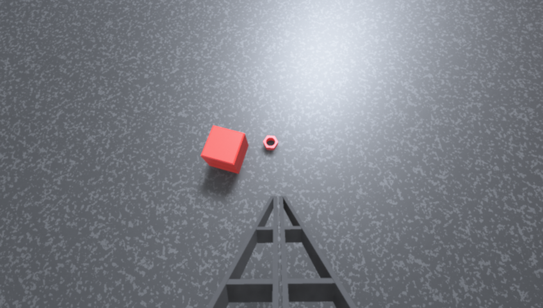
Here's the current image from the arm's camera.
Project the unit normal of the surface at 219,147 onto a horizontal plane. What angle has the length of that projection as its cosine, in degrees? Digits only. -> 90
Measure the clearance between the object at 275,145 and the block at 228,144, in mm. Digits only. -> 11
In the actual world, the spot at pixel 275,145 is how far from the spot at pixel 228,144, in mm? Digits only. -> 36
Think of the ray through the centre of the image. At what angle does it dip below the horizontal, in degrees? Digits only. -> 70
